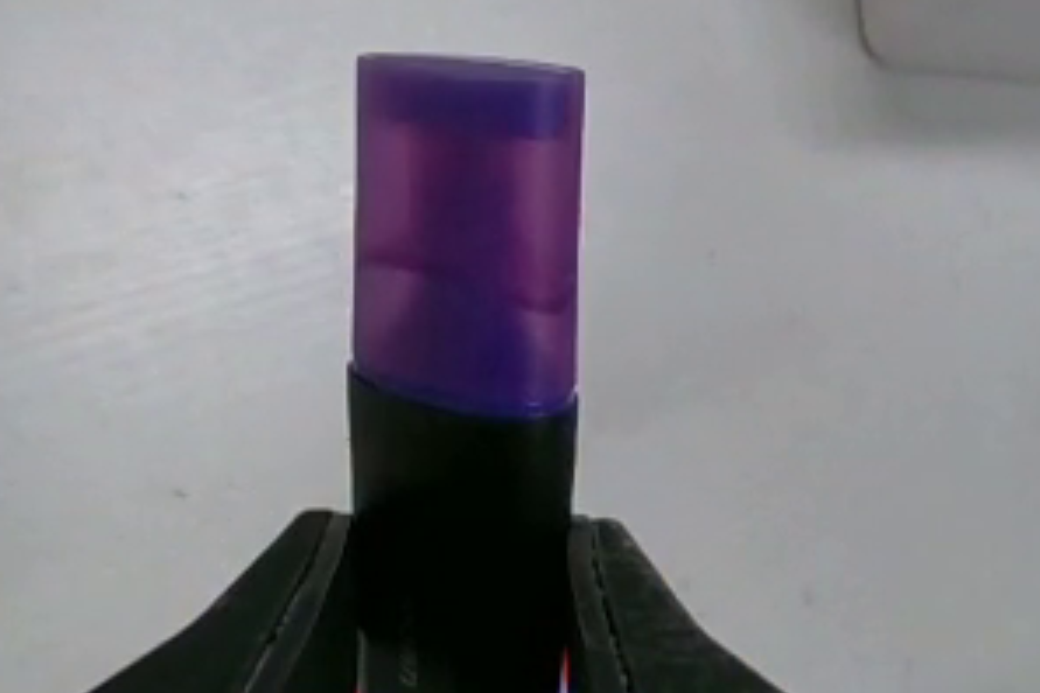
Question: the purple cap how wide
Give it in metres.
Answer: 0.021

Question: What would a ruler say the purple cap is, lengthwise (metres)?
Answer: 0.032

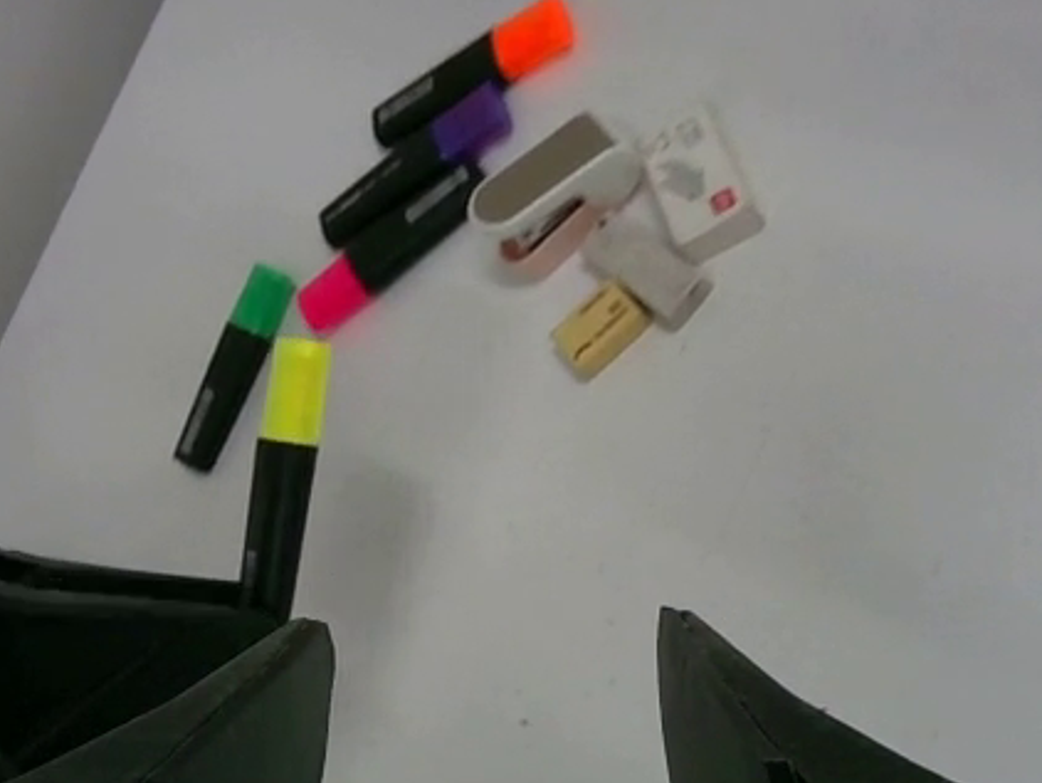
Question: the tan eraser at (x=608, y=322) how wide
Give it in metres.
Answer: 0.024

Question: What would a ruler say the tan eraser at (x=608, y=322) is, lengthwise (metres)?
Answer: 0.034

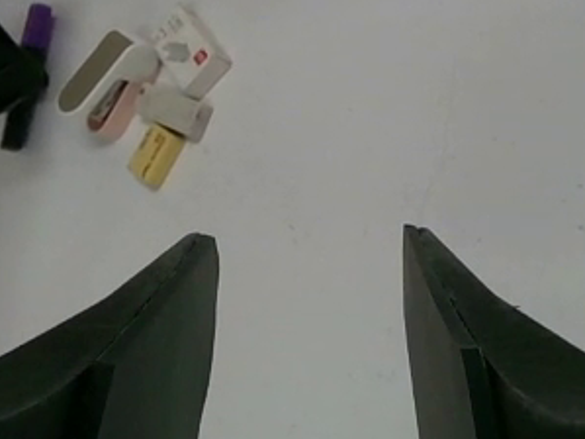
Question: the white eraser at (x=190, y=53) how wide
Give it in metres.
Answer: 0.035

